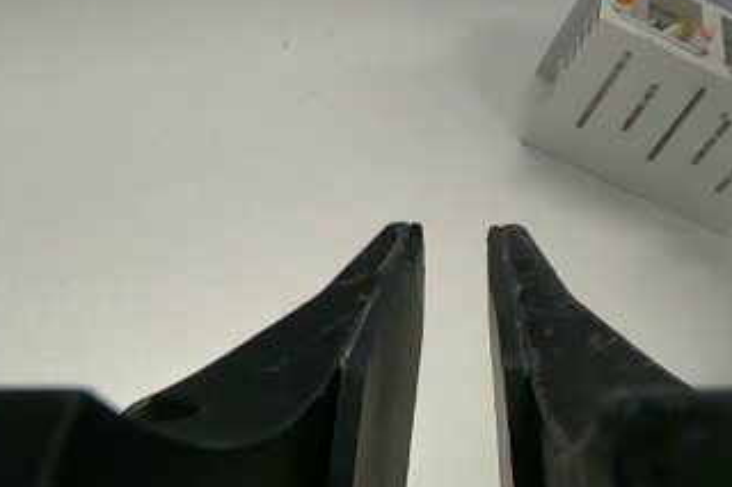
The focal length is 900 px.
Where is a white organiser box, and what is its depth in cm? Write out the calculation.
Location: (691, 129)
Edges: (632, 191), (724, 12)
Apparent span = √((724 - 632)² + (191 - 12)²) = 201 px
True span ≈ 15.8 cm
Distance from the camera = focal length · true span / apparent span = 900 · 15.8 / 201 = 70.7 cm
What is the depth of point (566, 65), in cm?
67.6
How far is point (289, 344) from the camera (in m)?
0.092
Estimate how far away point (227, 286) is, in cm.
49.1
